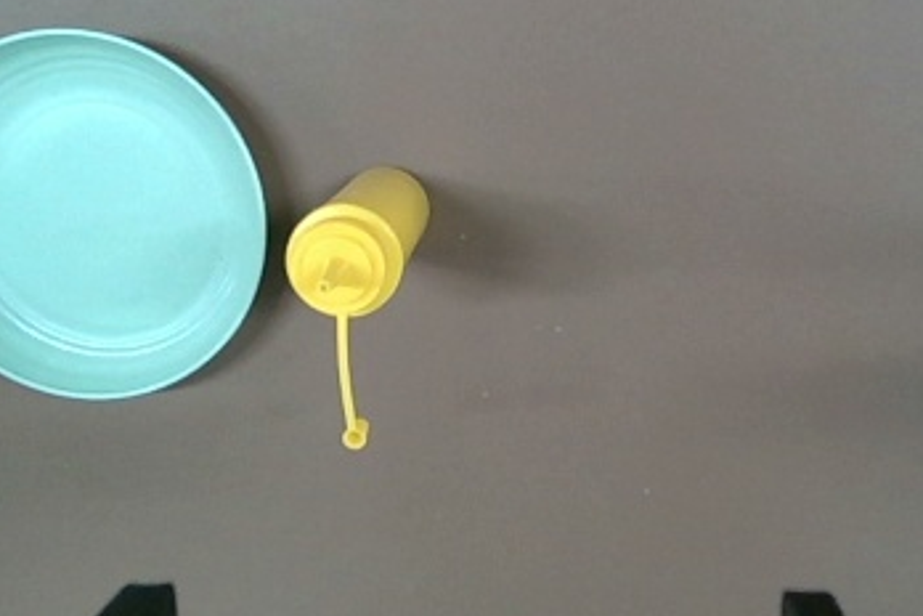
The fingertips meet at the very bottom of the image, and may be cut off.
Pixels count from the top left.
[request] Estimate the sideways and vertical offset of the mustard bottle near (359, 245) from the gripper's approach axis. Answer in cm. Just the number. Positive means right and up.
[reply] [-6.5, 2.8]
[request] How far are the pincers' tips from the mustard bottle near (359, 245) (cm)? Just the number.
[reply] 25.8
